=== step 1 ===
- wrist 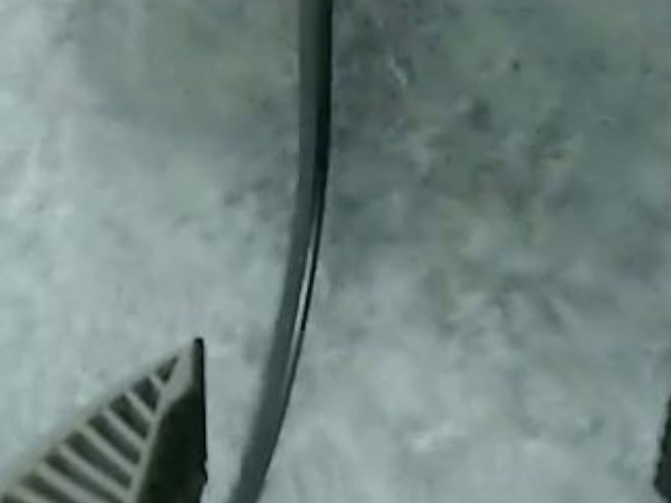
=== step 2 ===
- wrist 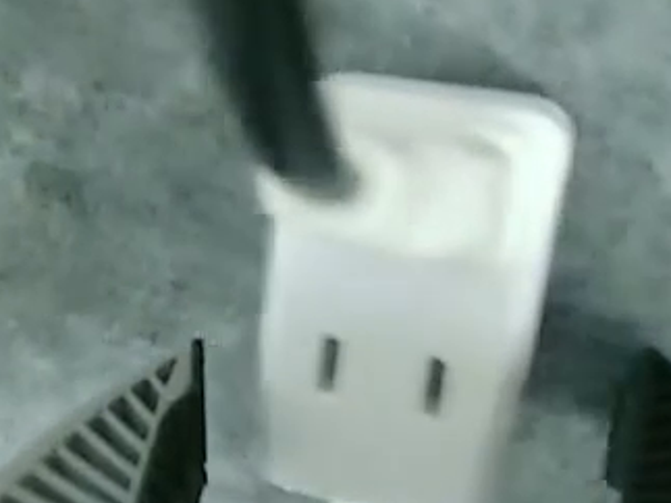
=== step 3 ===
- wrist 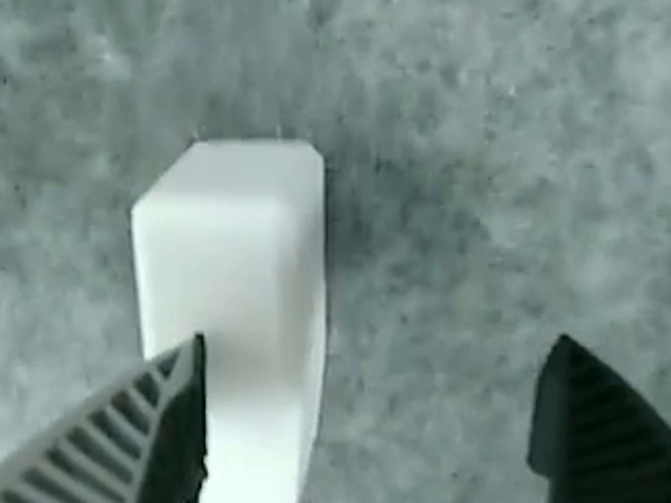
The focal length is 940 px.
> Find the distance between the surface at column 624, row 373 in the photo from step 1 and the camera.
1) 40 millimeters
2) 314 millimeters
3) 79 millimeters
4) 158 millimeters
4)
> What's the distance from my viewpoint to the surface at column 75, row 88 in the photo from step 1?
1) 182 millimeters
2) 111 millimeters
1)
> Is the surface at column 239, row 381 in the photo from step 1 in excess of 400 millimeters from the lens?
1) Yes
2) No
2)
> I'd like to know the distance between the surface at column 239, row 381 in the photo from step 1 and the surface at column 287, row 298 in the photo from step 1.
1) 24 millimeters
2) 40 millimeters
1)
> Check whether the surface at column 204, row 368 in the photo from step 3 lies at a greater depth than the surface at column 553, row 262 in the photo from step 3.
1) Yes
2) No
2)
